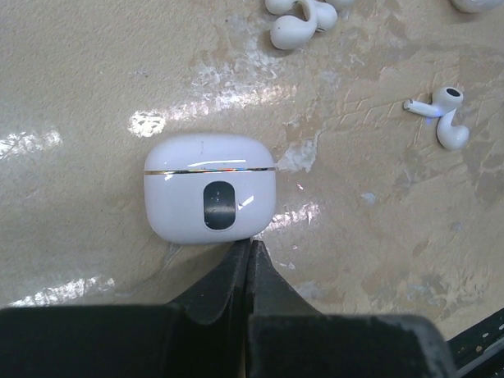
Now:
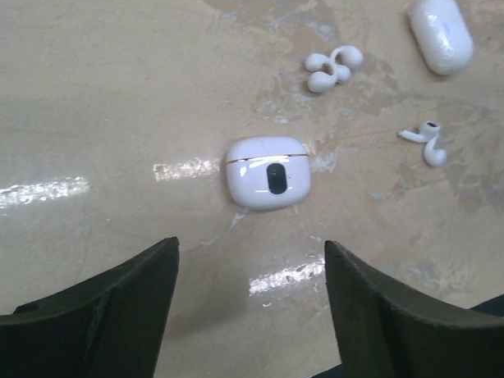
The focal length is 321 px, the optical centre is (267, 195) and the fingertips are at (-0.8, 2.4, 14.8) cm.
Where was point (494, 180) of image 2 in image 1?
out of view
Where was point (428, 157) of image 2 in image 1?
[444, 137]
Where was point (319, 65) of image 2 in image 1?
[288, 4]
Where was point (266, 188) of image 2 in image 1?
[204, 221]
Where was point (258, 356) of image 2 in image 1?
out of view
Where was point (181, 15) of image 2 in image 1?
out of view
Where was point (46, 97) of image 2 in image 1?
out of view
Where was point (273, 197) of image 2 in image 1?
[215, 233]
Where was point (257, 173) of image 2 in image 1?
[189, 198]
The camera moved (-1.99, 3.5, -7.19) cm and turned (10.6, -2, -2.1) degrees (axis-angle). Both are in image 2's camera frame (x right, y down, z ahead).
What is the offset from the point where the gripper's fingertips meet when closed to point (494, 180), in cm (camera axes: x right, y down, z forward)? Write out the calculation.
In image 1: out of view, so can't triangulate
Depth ~ 28.3 cm
Right of the camera ~ 20.3 cm
Down from the camera ~ -1.3 cm
From the fingertips = (right, down, depth) - fingertips = (20.3, -1.3, 28.3) - (-0.8, 2.4, 14.8) = (21.1, -3.7, 13.5) cm
Is that point where the fingertips would close? no
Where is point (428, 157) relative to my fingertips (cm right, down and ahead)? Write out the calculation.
In image 1: (444, 137)
Lens distortion: small
Without the rotation = (444, 137) rotated by (-10.6, 2, 2.1) degrees = (457, 203)
Shift in y = 203 - 157 = 46 px
Pixels from centre = 203 - 195 = 8 px
Depth = (focal length * move down - pixels from centre * move ahead) / shift = (321 * 3.5 - 8 * (-7.19)) / 46 = (1123.5 - (-57.52)) / 46 = 1181.02 / 46 = 25.7 cm
Right of the camera = (x - centre x) * depth / focal length = (428 - 267) * 25.7 / 321 = 12.9 cm
Down from the camera = (y - centre y) * depth / focal length = (157 - 195) * 25.7 / 321 = -3.0 cm
From the fingertips = (right, down, depth) - fingertips = (12.9, -3.0, 25.7) - (-0.8, 2.4, 14.8) = (13.7, -5.4, 10.9) cm
Is that point where the fingertips would close? no
